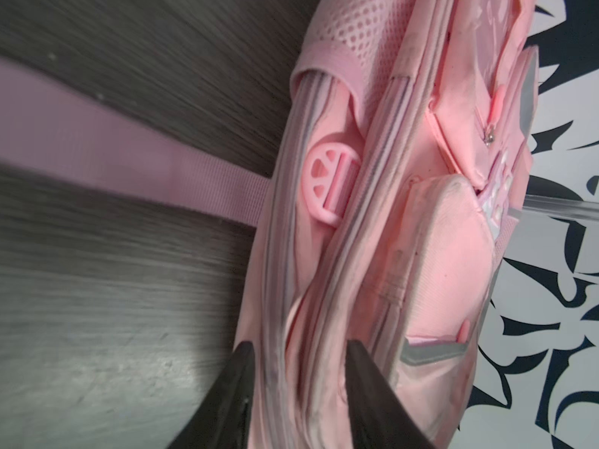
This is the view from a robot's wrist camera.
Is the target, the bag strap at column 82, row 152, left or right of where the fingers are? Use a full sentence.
With the gripper as reference, the bag strap at column 82, row 152 sits to the left.

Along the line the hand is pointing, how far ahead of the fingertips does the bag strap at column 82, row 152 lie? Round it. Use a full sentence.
The gripper's remaining advance to be level with the bag strap at column 82, row 152 is 3 centimetres.

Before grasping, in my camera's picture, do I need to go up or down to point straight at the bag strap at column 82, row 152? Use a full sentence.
To aim directly at the bag strap at column 82, row 152, the end effector must shift, in its own camera frame, up.

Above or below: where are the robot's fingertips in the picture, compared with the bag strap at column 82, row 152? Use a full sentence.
The robot's fingertips appear below the bag strap at column 82, row 152 in the picture.

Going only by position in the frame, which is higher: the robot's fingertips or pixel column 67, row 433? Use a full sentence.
In the frame, the robot's fingertips appear higher than pixel column 67, row 433.

